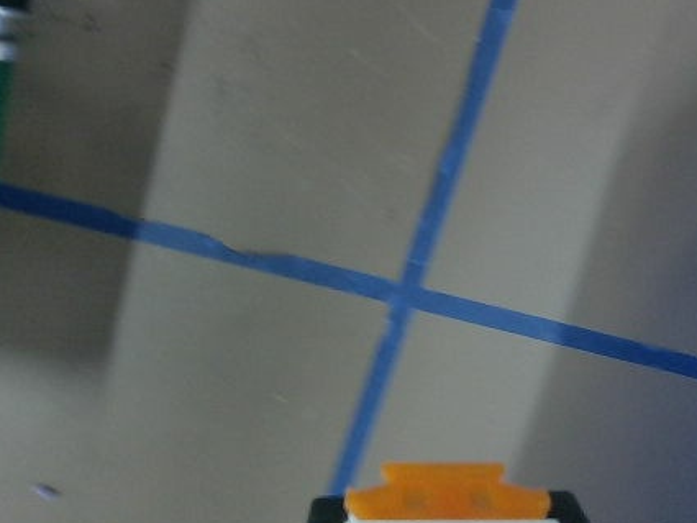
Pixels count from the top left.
Query: Which is further into the scene, the spot at (95, 399) or the spot at (163, 76)?
Result: the spot at (95, 399)
Query: how far away is the spot at (207, 227) from the camera in this shot
No need to be exact.
Result: 31 cm
Query: Please tell me the depth of the spot at (625, 204) as seen from the camera. No need to be exact.
Result: 31 cm
Query: Distance of the spot at (596, 261) from the lens? No need to be exact.
Result: 31 cm
